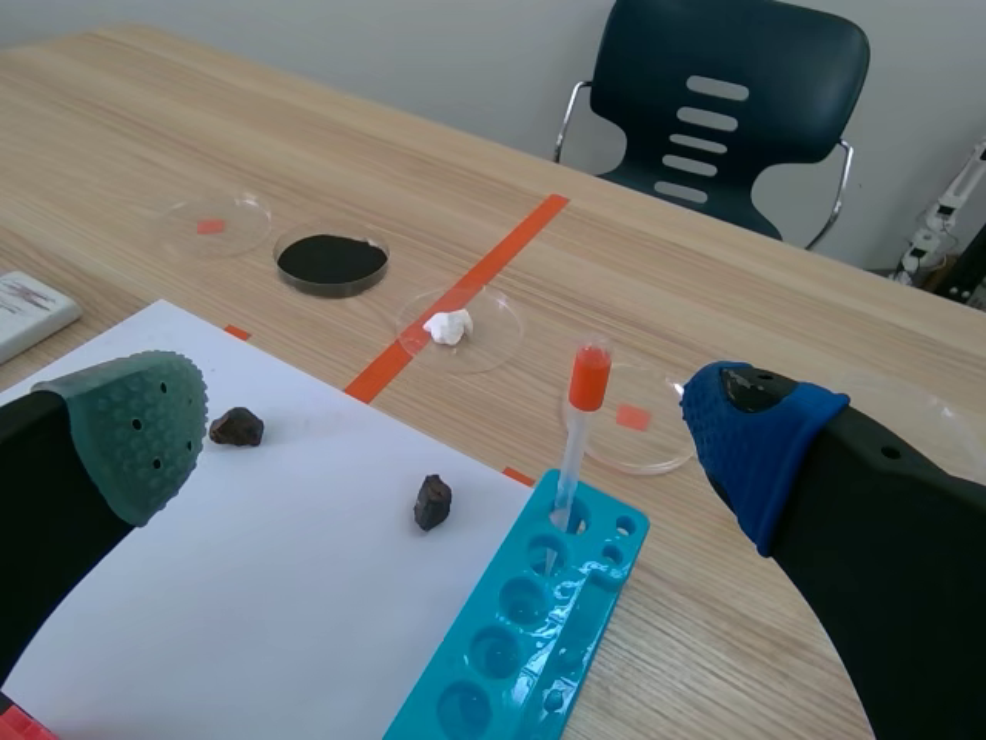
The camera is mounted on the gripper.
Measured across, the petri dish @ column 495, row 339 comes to 9.1 cm.
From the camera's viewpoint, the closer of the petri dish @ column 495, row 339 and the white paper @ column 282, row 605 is the white paper.
